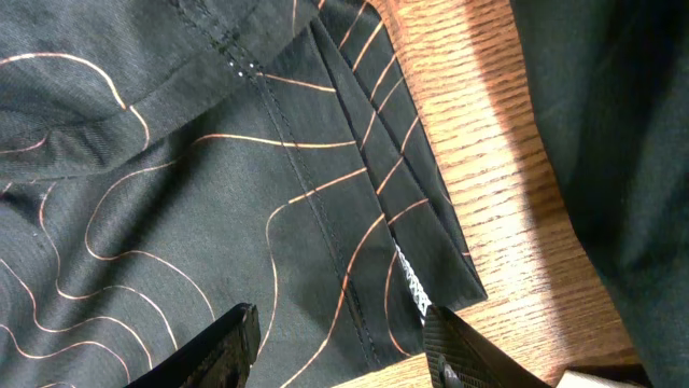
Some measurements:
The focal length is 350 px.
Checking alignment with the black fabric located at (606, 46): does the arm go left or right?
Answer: right
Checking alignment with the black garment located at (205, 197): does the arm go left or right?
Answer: left
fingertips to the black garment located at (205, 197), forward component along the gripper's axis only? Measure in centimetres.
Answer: 2
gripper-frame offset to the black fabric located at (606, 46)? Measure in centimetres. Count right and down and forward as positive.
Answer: 6, -7, 2
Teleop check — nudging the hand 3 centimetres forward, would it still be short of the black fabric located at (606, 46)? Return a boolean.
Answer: False
